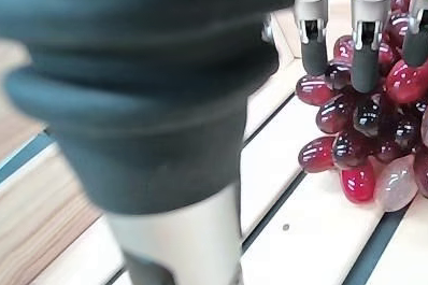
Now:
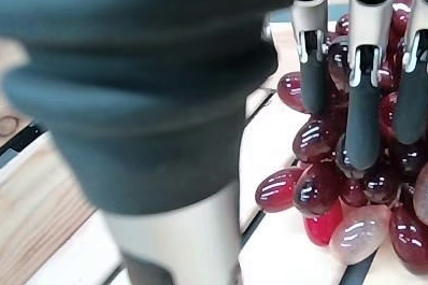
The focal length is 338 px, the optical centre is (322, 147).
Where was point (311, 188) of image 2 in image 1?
[345, 145]
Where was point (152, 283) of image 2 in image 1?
on the gripper
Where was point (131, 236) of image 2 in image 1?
on the gripper
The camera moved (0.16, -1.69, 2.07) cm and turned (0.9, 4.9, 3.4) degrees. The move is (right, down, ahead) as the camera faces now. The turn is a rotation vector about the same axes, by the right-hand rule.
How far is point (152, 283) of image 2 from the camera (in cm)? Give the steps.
Same point in image 1: it moves with the camera, so can't triangulate
Depth ≈ 7.0 cm
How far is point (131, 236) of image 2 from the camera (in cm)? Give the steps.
Same point in image 1: it moves with the camera, so can't triangulate
Depth ≈ 6.4 cm
